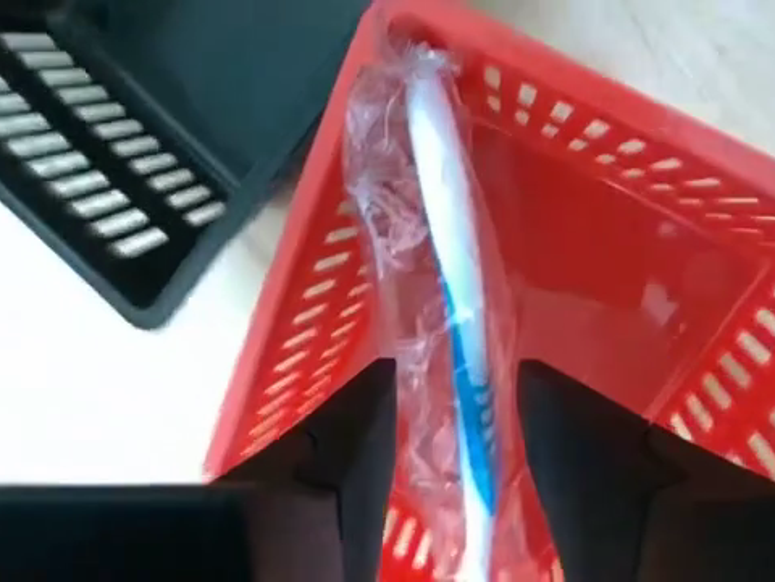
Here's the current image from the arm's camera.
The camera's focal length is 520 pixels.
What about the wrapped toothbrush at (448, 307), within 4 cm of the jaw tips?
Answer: Yep
